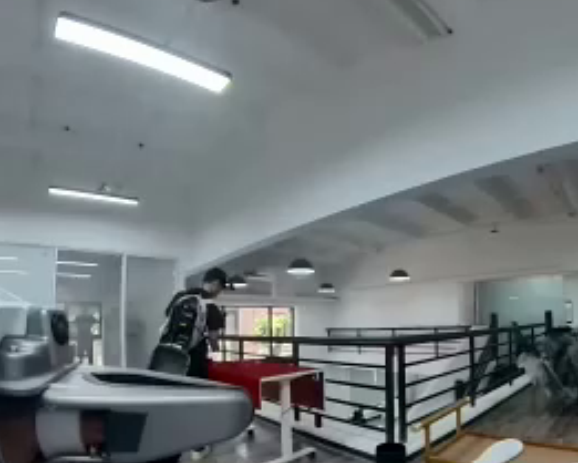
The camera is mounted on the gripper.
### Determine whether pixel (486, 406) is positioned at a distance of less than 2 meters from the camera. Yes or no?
No.

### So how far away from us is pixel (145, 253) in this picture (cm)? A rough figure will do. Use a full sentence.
Pixel (145, 253) appears at a camera distance of 577 centimeters.

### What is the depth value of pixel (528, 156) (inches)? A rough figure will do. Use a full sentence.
The estimated depth of pixel (528, 156) from the camera is 68 inches.

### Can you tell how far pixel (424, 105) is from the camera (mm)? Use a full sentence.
From the lens, pixel (424, 105) is about 2480 millimeters away.

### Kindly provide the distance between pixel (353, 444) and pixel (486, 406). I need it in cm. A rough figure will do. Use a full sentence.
Pixel (486, 406) lies at a distance from pixel (353, 444) of about 187 centimeters.

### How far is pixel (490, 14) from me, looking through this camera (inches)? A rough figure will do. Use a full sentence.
Relative to the camera, pixel (490, 14) sits at a depth of 82 inches.

